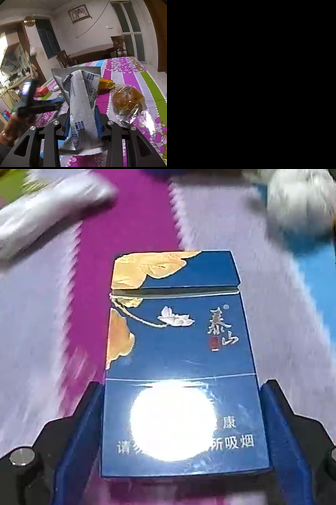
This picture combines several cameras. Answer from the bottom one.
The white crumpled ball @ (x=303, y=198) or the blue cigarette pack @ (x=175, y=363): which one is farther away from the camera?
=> the white crumpled ball
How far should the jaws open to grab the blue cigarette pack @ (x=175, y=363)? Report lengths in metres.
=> 0.052 m
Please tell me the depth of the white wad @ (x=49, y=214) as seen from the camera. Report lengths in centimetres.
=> 17.9 cm
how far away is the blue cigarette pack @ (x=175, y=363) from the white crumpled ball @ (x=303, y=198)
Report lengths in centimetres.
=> 11.4 cm
